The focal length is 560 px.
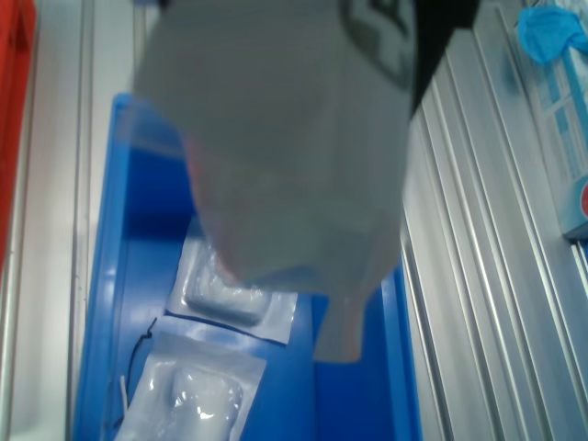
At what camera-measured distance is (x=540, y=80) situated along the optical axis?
548 millimetres

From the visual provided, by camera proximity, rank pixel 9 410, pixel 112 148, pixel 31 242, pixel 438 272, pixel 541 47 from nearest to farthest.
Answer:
pixel 112 148 → pixel 9 410 → pixel 31 242 → pixel 438 272 → pixel 541 47

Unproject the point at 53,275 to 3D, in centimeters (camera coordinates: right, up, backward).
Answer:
(-15.4, -3.9, -36.3)

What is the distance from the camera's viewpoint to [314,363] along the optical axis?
15.07 inches

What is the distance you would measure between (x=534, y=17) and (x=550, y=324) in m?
0.286

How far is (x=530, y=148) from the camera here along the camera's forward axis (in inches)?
20.80

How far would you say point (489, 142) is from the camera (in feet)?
1.696

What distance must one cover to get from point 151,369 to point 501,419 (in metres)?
0.252

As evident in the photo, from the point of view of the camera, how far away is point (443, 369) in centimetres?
41.3

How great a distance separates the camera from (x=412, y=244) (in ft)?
1.476

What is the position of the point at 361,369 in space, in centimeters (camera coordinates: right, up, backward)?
(3.7, -8.4, -30.6)

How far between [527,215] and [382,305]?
26.7cm

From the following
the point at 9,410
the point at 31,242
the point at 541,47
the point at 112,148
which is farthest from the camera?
the point at 541,47

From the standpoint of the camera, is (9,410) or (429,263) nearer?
(9,410)

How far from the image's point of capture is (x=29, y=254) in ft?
1.193

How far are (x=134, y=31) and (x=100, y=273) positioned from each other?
0.272 m

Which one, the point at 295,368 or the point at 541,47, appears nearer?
the point at 295,368

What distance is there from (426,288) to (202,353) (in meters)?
0.186

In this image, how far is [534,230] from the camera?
1.609ft

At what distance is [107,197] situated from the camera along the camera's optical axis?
0.267 metres

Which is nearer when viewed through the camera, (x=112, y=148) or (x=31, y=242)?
(x=112, y=148)

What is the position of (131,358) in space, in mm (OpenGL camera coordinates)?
(-101, -90, -350)

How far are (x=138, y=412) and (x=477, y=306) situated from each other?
0.867 feet
